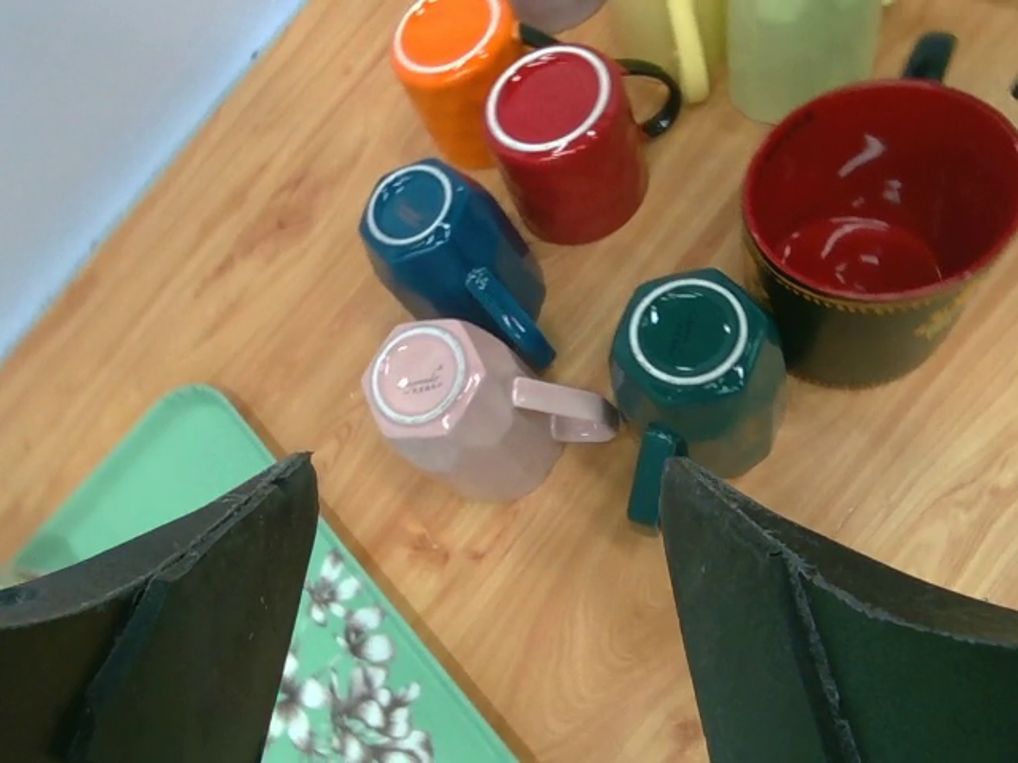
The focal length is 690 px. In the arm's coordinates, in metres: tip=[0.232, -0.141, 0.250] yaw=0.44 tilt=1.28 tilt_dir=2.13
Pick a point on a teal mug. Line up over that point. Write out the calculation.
Teal mug: at (697, 361)
Where the gripper would land: (646, 578)
Offset right in the image ≈ 0.041 m
Offset up in the image ≈ 0.073 m
Image right, in the arm's axes = (cos(yaw), sin(yaw)) = (cos(0.44), sin(0.44)) = (0.905, 0.426)
Image up, in the arm's axes = (-sin(yaw), cos(yaw)) = (-0.426, 0.905)
Move = offset right · image right + offset up · image up = 0.041 · (0.905, 0.426) + 0.073 · (-0.426, 0.905) = (0.006, 0.084) m
Target = tip + move = (0.232, -0.141) + (0.006, 0.084) = (0.238, -0.057) m
Distance to move = √(0.006² + 0.084²) = 0.084 m
Already lined up (within 0.02 m)? 0.084 ≥ 0.02, so no
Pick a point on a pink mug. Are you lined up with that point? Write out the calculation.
Pink mug: at (477, 422)
Where the gripper would land: (646, 578)
Offset right in the image ≈ -0.058 m
Offset up in the image ≈ 0.060 m
Image right, in the arm's axes = (cos(yaw), sin(yaw)) = (cos(0.44), sin(0.44)) = (0.905, 0.426)
Image up, in the arm's axes = (-sin(yaw), cos(yaw)) = (-0.426, 0.905)
Move = offset right · image right + offset up · image up = -0.058 · (0.905, 0.426) + 0.060 · (-0.426, 0.905) = (-0.078, 0.030) m
Target = tip + move = (0.232, -0.141) + (-0.078, 0.030) = (0.154, -0.111) m
Distance to move = √((-0.078)² + 0.030²) = 0.084 m
Lined up (within 0.02 m)? 0.084 ≥ 0.02, so no
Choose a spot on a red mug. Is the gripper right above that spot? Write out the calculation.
Red mug: at (567, 135)
Where the gripper would land: (646, 578)
Offset right in the image ≈ -0.014 m
Offset up in the image ≈ 0.219 m
Image right, in the arm's axes = (cos(yaw), sin(yaw)) = (cos(0.44), sin(0.44)) = (0.905, 0.426)
Image up, in the arm's axes = (-sin(yaw), cos(yaw)) = (-0.426, 0.905)
Move = offset right · image right + offset up · image up = -0.014 · (0.905, 0.426) + 0.219 · (-0.426, 0.905) = (-0.106, 0.192) m
Target = tip + move = (0.232, -0.141) + (-0.106, 0.192) = (0.126, 0.051) m
Distance to move = √((-0.106)² + 0.192²) = 0.219 m
Lined up (within 0.02 m)? 0.219 ≥ 0.02, so no
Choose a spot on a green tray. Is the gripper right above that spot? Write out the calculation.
Green tray: at (374, 706)
Where the gripper would land: (646, 578)
Offset right in the image ≈ -0.154 m
Offset up in the image ≈ -0.067 m
Image right, in the arm's axes = (cos(yaw), sin(yaw)) = (cos(0.44), sin(0.44)) = (0.905, 0.426)
Image up, in the arm's axes = (-sin(yaw), cos(yaw)) = (-0.426, 0.905)
Move = offset right · image right + offset up · image up = -0.154 · (0.905, 0.426) + (-0.067) · (-0.426, 0.905) = (-0.111, -0.126) m
Target = tip + move = (0.232, -0.141) + (-0.111, -0.126) = (0.121, -0.267) m
Distance to move = √((-0.111)² + (-0.126)²) = 0.168 m
Lined up (within 0.02 m)? 0.168 ≥ 0.02, so no
